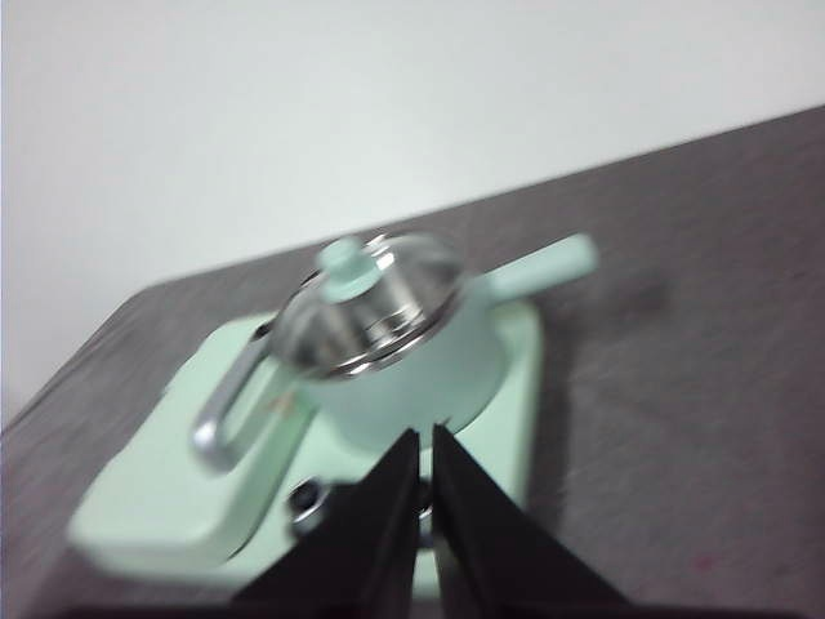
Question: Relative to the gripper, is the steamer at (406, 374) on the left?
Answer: Yep.

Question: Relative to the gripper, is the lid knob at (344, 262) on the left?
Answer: Yep.

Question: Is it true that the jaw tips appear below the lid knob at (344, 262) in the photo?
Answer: Yep.

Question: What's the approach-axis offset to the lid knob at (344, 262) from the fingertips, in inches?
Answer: 10.9 inches.

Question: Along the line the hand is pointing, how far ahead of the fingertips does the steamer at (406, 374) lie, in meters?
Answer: 0.225 meters.

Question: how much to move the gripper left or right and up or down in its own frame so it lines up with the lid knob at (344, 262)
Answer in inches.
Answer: 2.1 inches to the left, 1.7 inches down.

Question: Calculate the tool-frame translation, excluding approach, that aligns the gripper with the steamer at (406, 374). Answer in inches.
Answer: 0.4 inches to the left, 4.0 inches down.

